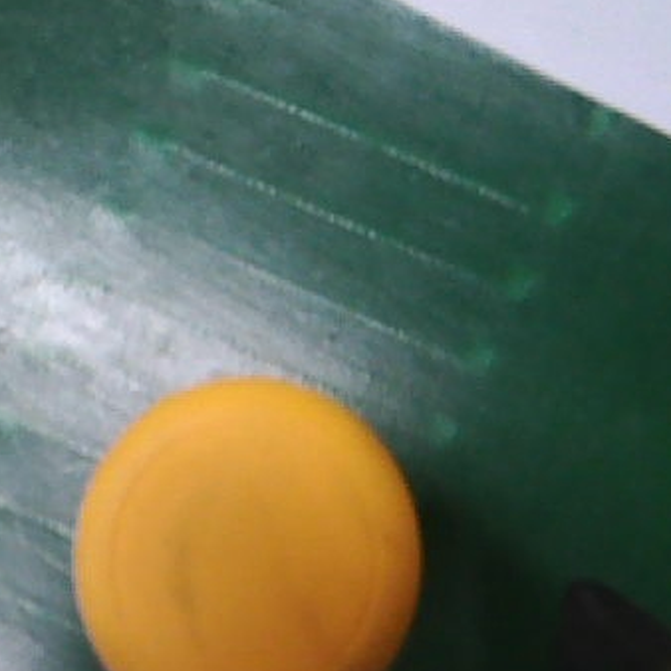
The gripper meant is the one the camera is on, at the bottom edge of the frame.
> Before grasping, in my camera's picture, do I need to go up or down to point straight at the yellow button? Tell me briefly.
Up, as the camera sees it.
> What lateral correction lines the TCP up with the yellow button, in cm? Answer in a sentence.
It's 0.3 centimetres to the left.
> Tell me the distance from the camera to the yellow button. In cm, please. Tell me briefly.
About 11.4 centimetres.
